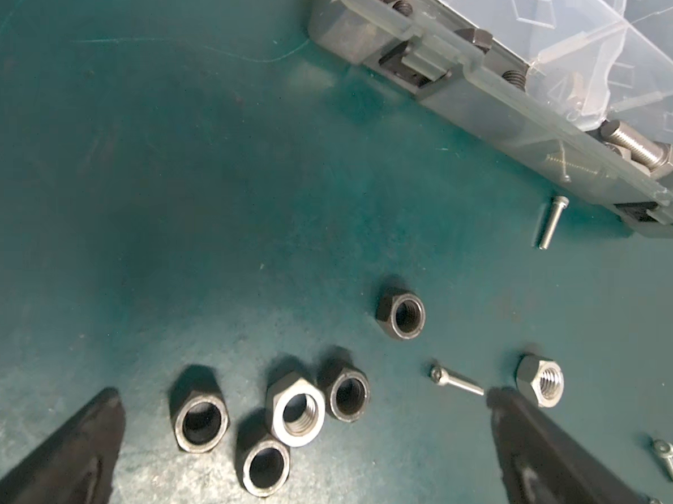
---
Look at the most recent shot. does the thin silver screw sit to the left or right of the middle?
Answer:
right
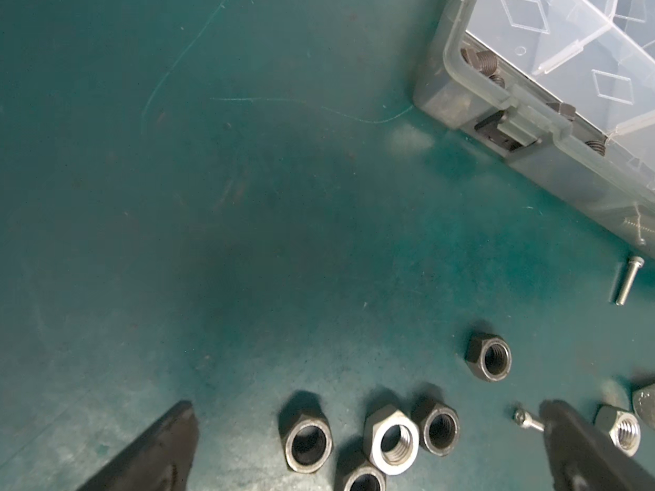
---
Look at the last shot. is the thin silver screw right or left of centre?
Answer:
right
